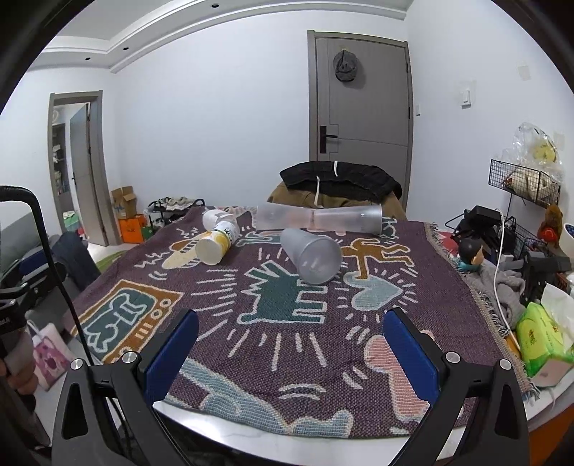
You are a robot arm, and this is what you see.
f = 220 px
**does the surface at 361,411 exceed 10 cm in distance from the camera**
yep

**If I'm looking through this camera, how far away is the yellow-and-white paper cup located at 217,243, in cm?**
Roughly 43.5 cm from the viewpoint.

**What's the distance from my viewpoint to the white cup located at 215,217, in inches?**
The depth is 21.9 in.

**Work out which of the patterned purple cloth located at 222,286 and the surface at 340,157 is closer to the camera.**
It looks like the patterned purple cloth located at 222,286 is nearer.

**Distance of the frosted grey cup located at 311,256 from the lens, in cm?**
36.9 cm.

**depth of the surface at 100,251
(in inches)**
84.6 in.

